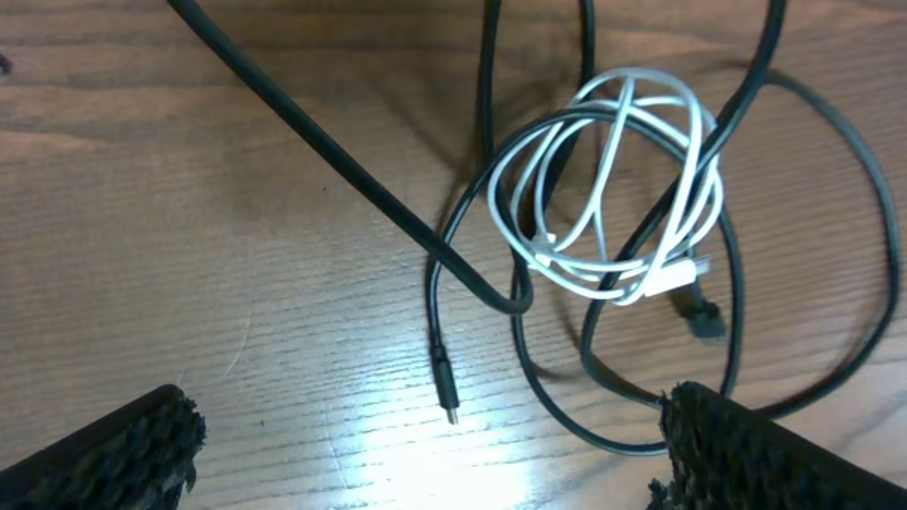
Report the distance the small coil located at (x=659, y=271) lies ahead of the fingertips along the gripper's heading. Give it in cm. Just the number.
7.7

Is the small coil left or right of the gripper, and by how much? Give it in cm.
8.0 right

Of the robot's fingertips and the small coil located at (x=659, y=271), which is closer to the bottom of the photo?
the robot's fingertips

